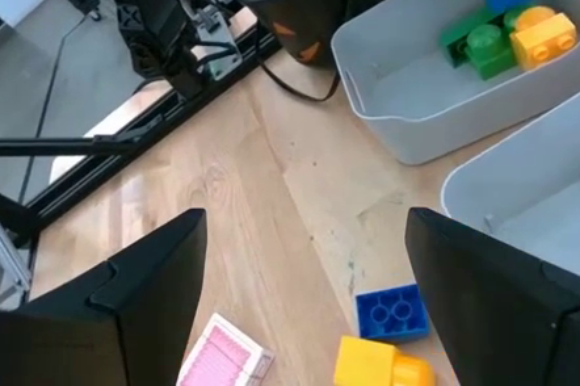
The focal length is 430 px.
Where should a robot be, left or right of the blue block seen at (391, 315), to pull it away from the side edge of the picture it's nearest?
Left
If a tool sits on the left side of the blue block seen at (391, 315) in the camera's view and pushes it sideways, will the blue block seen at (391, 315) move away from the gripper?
Yes
